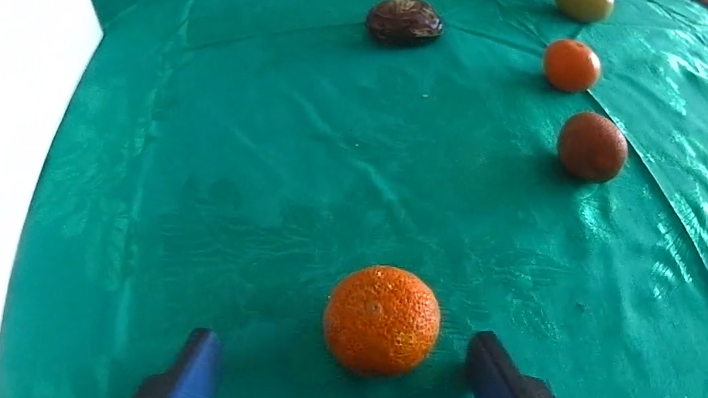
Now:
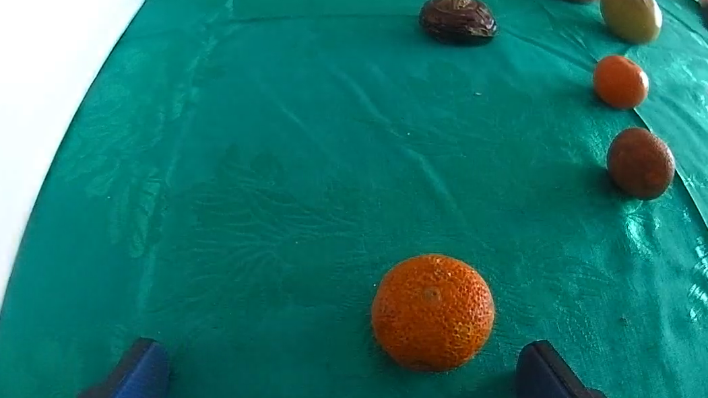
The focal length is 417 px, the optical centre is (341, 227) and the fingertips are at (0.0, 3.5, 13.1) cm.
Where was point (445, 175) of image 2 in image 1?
[394, 182]
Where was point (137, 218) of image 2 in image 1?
[110, 254]
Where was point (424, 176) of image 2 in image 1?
[373, 186]
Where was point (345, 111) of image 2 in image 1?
[296, 129]
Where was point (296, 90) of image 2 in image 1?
[248, 113]
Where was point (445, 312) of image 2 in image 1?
[386, 323]
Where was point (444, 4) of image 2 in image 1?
[387, 9]
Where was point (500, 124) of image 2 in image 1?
[449, 124]
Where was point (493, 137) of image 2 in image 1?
[441, 137]
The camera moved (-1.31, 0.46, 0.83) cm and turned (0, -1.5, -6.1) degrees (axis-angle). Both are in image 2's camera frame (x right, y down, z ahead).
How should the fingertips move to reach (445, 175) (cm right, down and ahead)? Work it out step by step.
In image 1: (394, 182)
Lens distortion: too large to triangulate
Depth ≈ 15.7 cm
Right of the camera = (x - centre x) × depth / focal length = (445 - 341) × 15.7 / 417 = 3.9 cm
Down from the camera = (y - centre y) × depth / focal length = (175 - 227) × 15.7 / 417 = -2.0 cm
From the fingertips = (right, down, depth) - fingertips = (3.9, -2.0, 15.7) - (0.0, 3.5, 13.1) = (3.9, -5.5, 2.6) cm
Would closing now pinch that exact spot? no
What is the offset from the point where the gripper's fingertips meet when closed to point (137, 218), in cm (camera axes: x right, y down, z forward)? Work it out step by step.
In image 1: (110, 254)
Lens distortion: too large to triangulate
Depth ≈ 14.5 cm
Right of the camera ≈ -7.8 cm
Down from the camera ≈ -0.4 cm
From the fingertips = (right, down, depth) - fingertips = (-7.8, -0.4, 14.5) - (0.0, 3.5, 13.1) = (-7.8, -3.9, 1.4) cm
Would closing now pinch that exact spot? no
